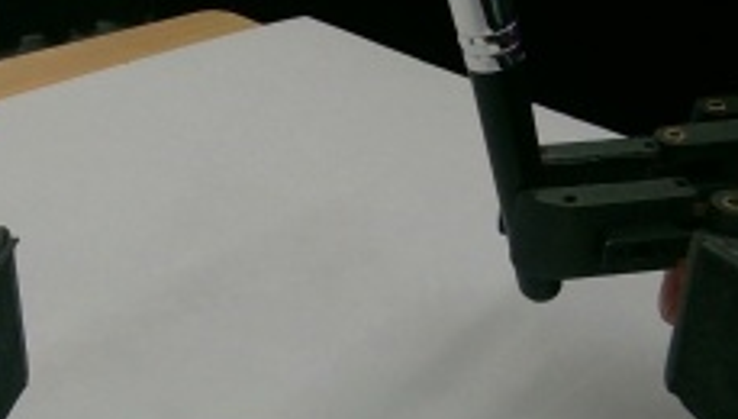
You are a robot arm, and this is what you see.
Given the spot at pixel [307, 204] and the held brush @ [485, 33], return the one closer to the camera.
the held brush @ [485, 33]
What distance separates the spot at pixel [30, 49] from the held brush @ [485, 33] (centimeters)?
229.6 cm
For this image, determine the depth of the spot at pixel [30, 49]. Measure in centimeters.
211.3 cm
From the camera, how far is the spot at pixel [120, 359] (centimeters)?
24.6 cm
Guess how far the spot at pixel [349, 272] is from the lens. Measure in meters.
0.315 m
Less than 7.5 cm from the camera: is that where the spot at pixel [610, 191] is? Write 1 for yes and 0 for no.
0
